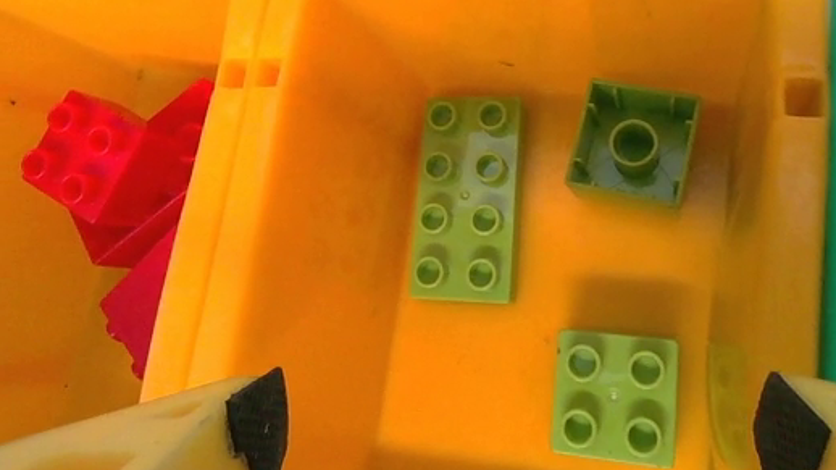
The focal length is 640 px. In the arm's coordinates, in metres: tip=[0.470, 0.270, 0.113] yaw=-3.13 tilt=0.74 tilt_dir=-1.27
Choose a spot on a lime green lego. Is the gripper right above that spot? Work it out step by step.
Lime green lego: at (614, 380)
Where the gripper would land: (591, 375)
Error right in the image ≈ 0.005 m
Error up in the image ≈ -0.001 m
Image right, in the arm's axes = (cos(yaw), sin(yaw)) = (cos(-3.13), sin(-3.13)) = (-1.000, -0.012)
Image up, in the arm's axes = (-sin(yaw), cos(yaw)) = (0.012, -1.000)
Move = error right × image right + error up × image up = 0.005 × (-1.000, -0.012) + (-0.001) × (0.012, -1.000) = (-0.005, 0.001) m
Target = tip + move = (0.470, 0.270) + (-0.005, 0.001) = (0.465, 0.271) m
Length of the move = √((-0.005)² + 0.001²) = 0.005 m
Lined up (within 0.02 m)? 0.005 < 0.02, so yes
